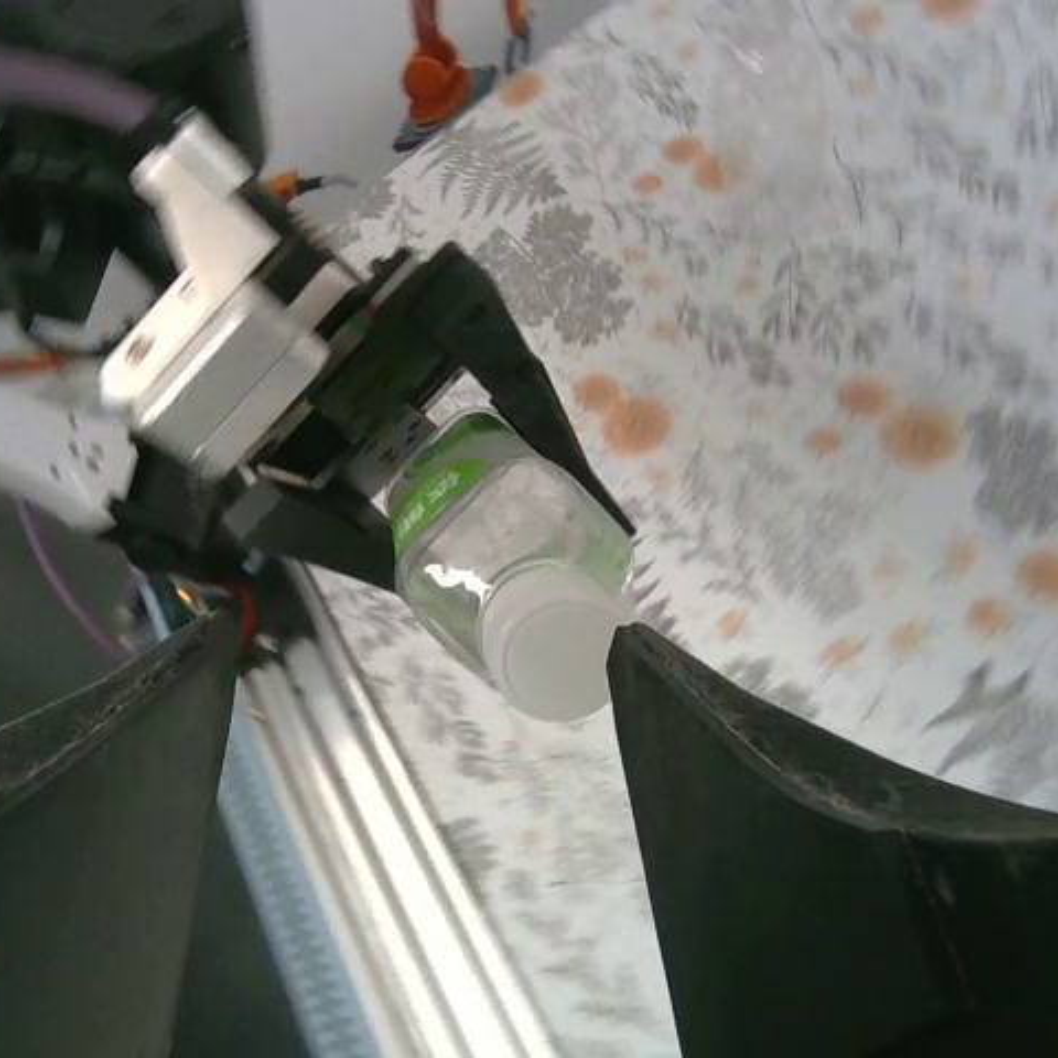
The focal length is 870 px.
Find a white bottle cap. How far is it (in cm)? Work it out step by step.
Pixel: (552, 622)
Edges: (532, 715), (565, 567)
Size in the image = sqrt((565 - 532)^2 + (715 - 567)^2) = 152 px
Real size ≈ 3.4 cm
Depth = focal length * real size / size in the image = 870 * 3.4 / 152 = 19.5 cm
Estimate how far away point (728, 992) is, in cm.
9.0
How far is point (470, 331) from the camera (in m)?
0.245
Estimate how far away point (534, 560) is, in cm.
21.5
